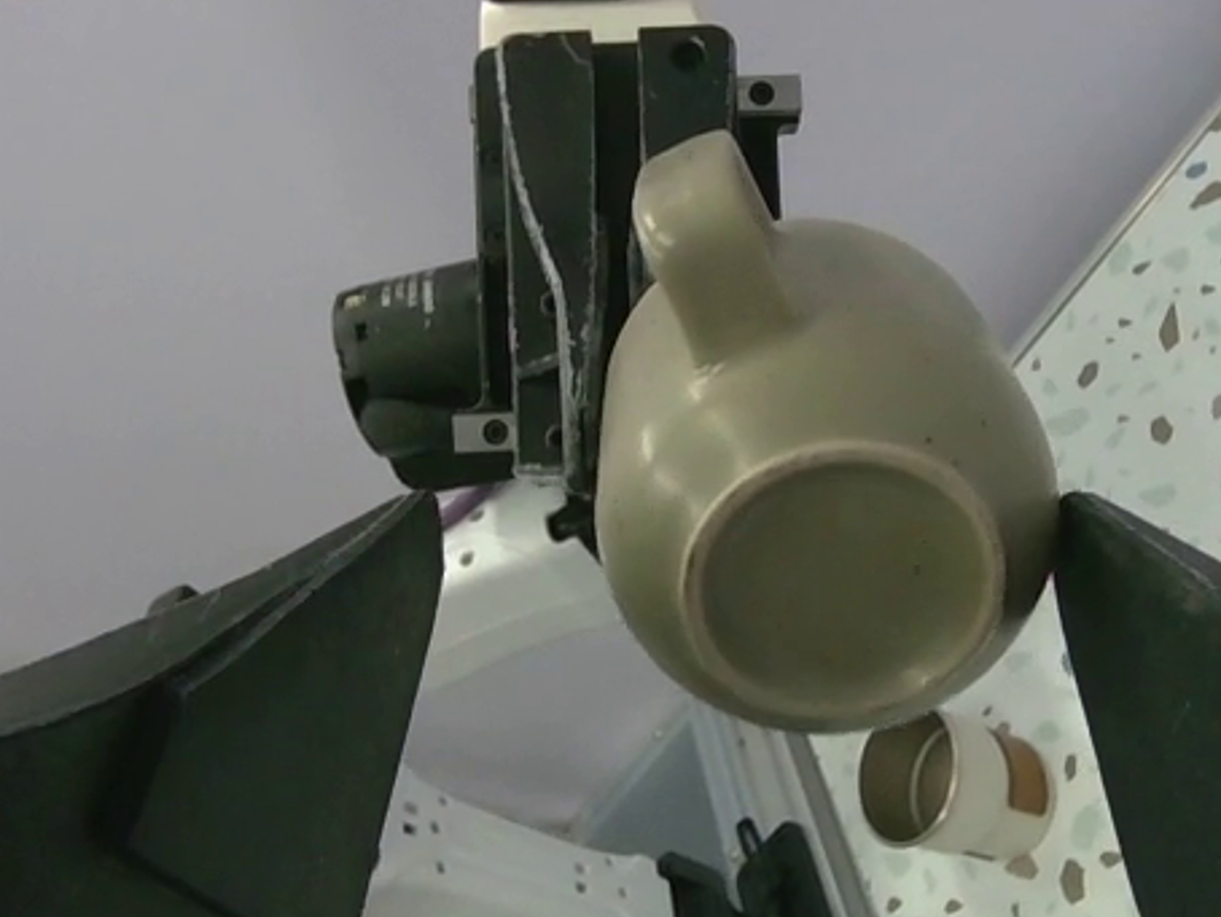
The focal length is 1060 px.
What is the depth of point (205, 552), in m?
0.717
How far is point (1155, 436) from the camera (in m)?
0.618
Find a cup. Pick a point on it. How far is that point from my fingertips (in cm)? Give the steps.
Where the fingertips would meet: at (745, 514), depth ≈ 14.9 cm
Cup: at (953, 786), depth ≈ 52.8 cm
Ahead = object depth - fingertip depth = 52.8 - 14.9 = 37.9 cm
Right of the fingertips ≈ 10.0 cm
Down from the fingertips ≈ 18.2 cm
Total distance = √(ahead² + right² + down²) = √(37.9² + 10.0² + 18.2²) = 43.2 cm
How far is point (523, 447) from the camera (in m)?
0.233
